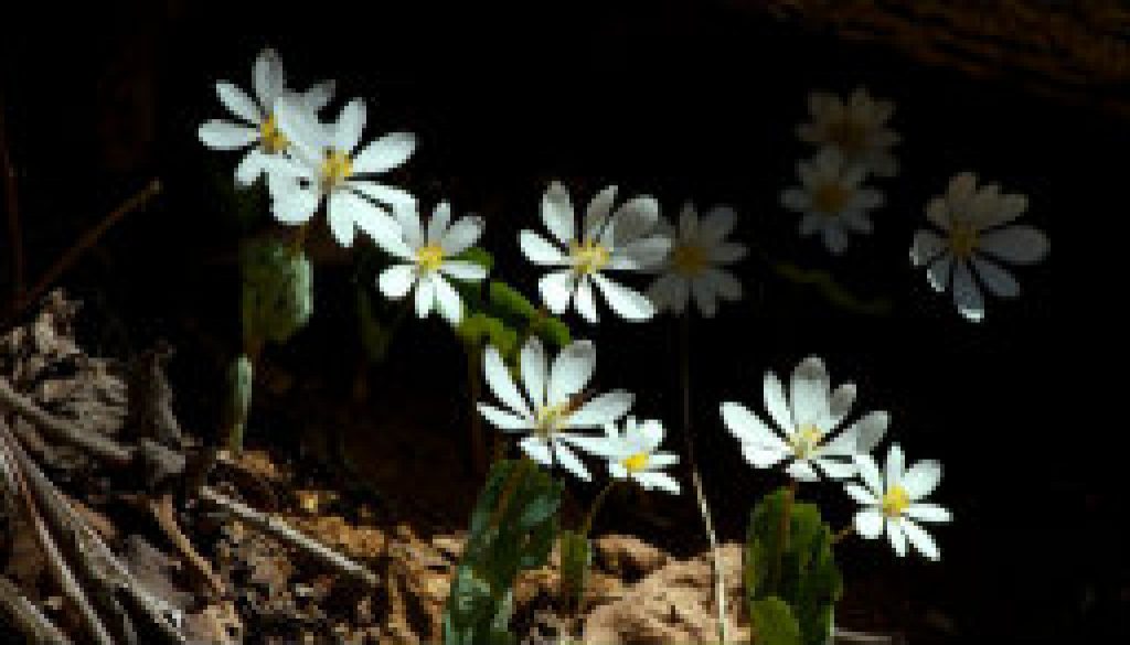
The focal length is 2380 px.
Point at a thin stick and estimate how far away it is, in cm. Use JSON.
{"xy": [288, 536], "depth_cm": 59.1}
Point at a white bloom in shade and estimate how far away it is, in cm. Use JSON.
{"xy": [805, 426], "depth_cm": 59.6}
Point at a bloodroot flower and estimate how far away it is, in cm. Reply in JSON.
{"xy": [976, 243], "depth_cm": 69.3}
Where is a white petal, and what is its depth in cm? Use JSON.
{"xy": [503, 382], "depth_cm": 57.8}
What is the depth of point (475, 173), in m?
0.711
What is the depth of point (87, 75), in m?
0.637
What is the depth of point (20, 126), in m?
0.640
